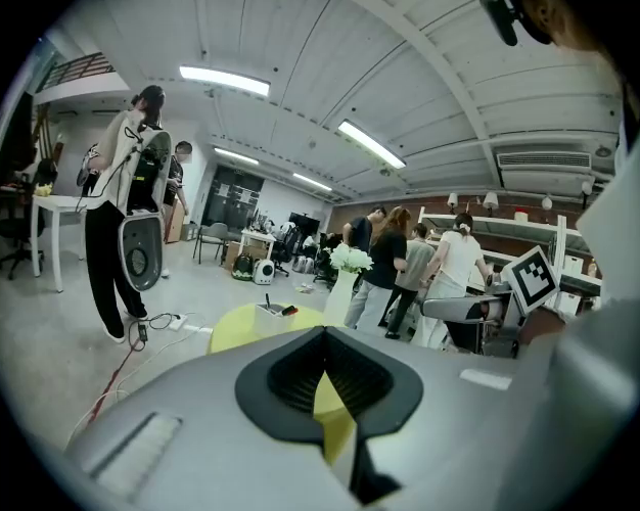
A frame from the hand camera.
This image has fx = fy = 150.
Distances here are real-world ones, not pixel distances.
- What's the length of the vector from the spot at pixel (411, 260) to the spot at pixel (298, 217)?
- roughly 4.06m
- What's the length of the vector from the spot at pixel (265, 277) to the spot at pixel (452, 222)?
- roughly 3.00m
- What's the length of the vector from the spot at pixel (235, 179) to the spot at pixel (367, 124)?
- roughly 4.27m
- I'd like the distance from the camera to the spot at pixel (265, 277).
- It's 2.34m away.
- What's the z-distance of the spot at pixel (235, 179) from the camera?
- I'd estimate 4.32m.
